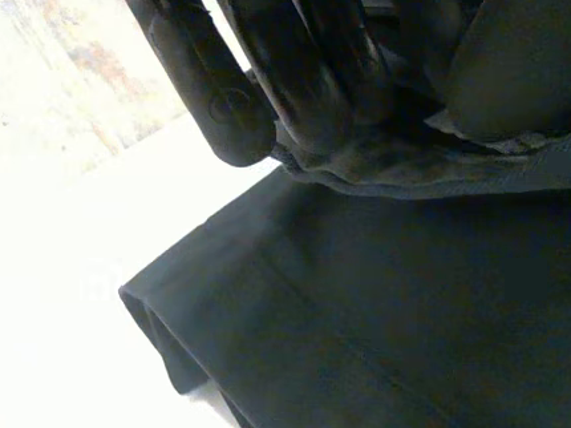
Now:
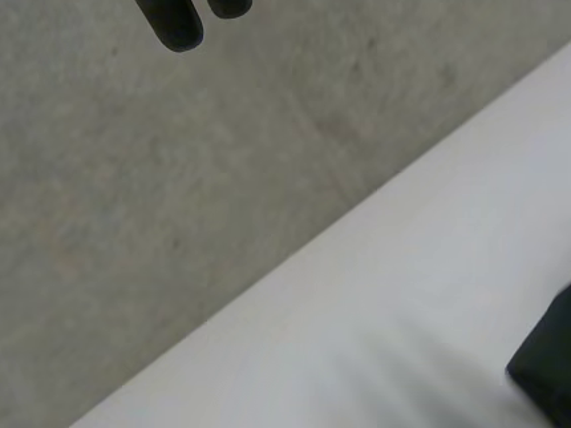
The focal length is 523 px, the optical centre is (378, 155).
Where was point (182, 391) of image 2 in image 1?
out of view
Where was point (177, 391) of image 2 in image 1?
out of view
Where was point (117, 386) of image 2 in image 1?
out of view
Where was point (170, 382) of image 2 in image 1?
out of view
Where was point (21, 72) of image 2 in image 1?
out of view
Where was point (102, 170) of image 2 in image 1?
out of view
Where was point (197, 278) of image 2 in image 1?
out of view
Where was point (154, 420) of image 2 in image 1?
out of view
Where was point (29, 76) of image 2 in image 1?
out of view
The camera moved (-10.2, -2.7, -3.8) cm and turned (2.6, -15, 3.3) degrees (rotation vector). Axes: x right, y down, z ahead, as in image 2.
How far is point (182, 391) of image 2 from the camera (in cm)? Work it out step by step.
Same point in image 1: out of view, so can't triangulate
Depth by eye ≈ 50.7 cm
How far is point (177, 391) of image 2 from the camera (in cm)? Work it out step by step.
Same point in image 1: out of view, so can't triangulate
Depth by eye ≈ 51.3 cm
